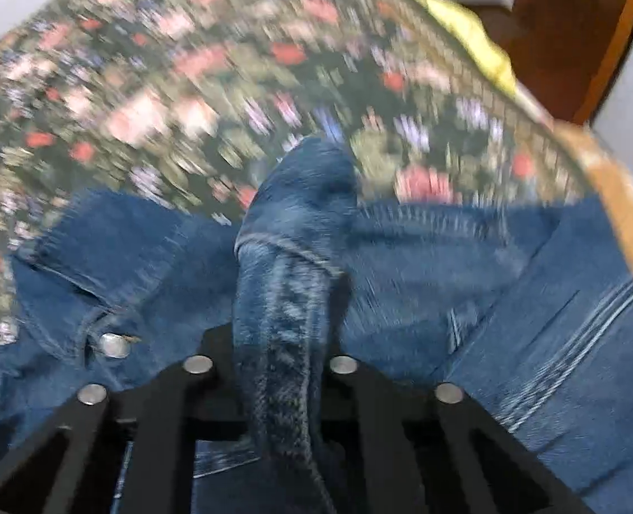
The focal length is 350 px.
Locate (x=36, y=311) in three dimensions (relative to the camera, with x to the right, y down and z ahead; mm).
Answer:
(-200, 49, 188)

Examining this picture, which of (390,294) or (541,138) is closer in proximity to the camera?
(390,294)

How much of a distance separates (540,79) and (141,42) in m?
1.738

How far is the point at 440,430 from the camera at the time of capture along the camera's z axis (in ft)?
0.212

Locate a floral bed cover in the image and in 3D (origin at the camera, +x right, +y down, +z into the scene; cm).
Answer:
(182, 75), at (-10.8, -14.9, 23.9)

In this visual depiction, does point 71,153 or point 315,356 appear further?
point 71,153

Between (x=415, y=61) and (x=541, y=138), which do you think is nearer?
(x=541, y=138)

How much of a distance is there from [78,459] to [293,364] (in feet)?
0.190

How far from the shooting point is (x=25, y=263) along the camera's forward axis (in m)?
0.191

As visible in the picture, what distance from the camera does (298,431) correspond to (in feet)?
0.269

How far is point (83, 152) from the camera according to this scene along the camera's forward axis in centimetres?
23.2

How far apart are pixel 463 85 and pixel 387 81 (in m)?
0.080

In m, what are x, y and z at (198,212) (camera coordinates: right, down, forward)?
(-0.083, -0.031, 0.231)

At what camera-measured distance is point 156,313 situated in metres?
0.200

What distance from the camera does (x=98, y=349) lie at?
0.198 metres

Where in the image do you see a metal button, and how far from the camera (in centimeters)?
[114,344], 20.0 centimeters

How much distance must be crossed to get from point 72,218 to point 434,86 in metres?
0.303

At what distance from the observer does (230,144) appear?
0.231 m

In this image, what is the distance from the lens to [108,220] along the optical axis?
193 millimetres

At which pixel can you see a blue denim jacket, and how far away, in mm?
[463,276], 185 mm
